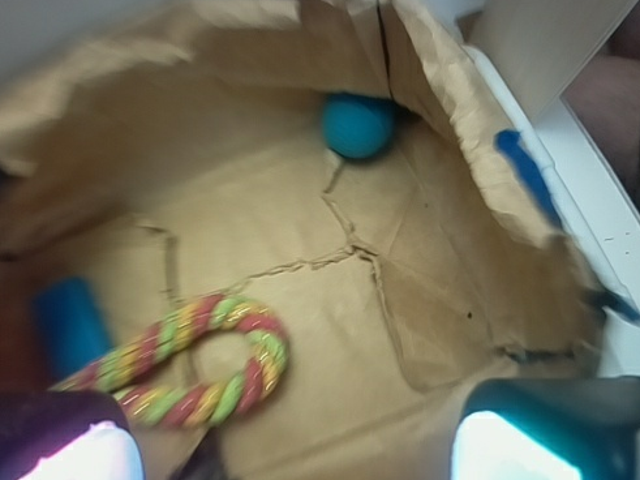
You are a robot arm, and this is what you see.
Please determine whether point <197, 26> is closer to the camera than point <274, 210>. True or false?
true
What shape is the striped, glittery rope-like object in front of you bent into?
A loop
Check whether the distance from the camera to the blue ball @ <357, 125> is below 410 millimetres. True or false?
true
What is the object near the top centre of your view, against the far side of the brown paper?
A blue ball
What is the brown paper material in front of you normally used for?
Wrapping or packing things
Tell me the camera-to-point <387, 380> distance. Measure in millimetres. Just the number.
220
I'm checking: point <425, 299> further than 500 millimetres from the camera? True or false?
false
